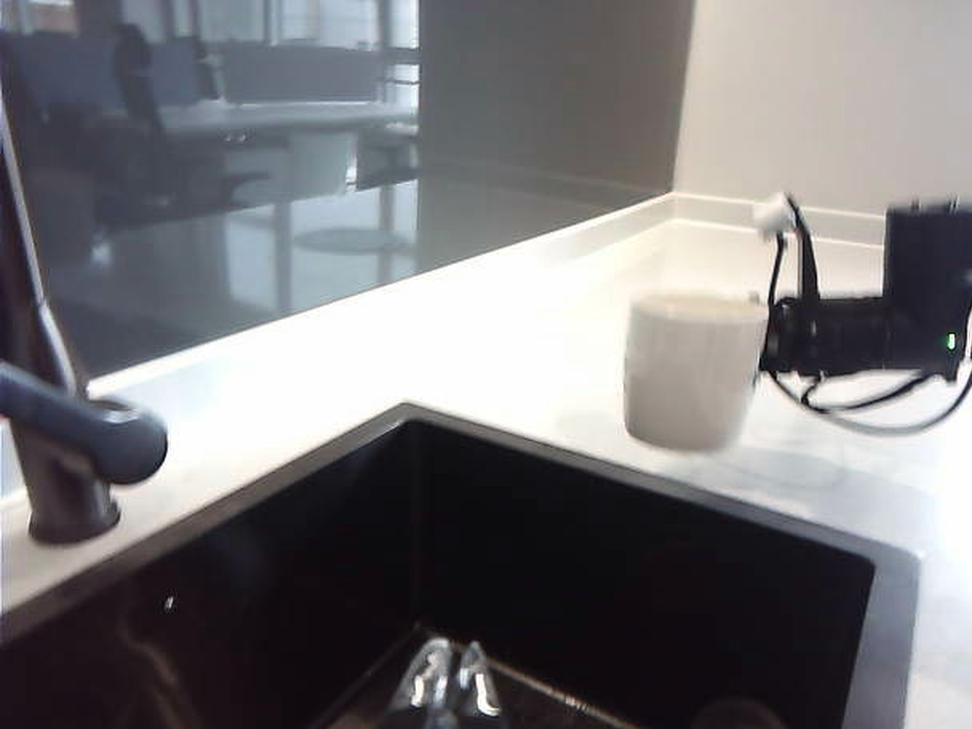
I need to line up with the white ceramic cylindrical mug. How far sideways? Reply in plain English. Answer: Looks like 0.105 metres to the right.
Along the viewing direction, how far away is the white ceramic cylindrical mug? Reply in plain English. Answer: Close to 0.425 metres.
